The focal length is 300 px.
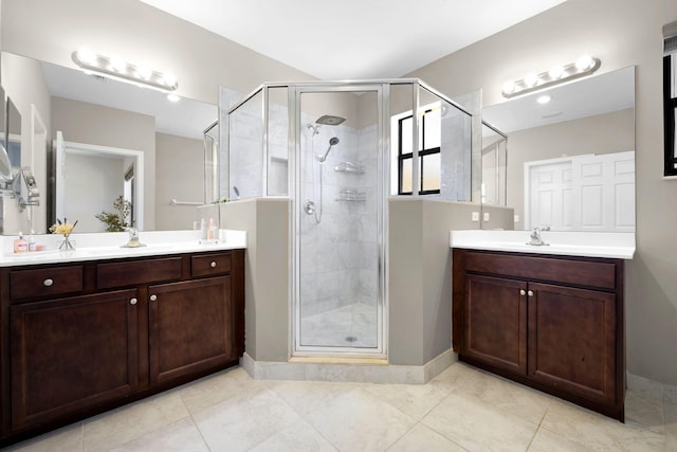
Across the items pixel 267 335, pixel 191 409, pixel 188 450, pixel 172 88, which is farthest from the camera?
pixel 172 88

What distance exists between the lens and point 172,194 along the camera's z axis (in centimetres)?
241

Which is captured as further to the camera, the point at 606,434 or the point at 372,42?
the point at 372,42

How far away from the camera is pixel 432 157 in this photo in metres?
2.52

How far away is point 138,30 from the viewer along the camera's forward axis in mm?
2316

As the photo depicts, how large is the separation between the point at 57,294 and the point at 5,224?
0.67m

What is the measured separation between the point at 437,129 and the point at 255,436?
8.23 feet

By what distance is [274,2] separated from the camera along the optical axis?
7.67ft

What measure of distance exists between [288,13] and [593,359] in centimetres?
320

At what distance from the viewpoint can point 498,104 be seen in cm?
257

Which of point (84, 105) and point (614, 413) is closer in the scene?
point (614, 413)

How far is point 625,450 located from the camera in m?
1.40

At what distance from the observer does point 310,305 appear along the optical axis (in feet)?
7.39

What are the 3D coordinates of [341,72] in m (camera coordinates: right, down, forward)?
(0.03, -1.75, 3.39)

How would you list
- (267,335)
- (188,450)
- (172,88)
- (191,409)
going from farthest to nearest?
(172,88) > (267,335) > (191,409) > (188,450)

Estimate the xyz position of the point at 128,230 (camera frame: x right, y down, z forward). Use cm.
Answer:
(-155, 3, 219)

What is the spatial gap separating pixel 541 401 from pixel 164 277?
241cm

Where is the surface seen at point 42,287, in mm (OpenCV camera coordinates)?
(-1444, 300, 1448)

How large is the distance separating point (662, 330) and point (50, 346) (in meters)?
3.46

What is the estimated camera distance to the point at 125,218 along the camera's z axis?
86.7 inches

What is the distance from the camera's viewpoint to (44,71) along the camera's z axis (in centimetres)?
196

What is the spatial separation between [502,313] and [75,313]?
251cm
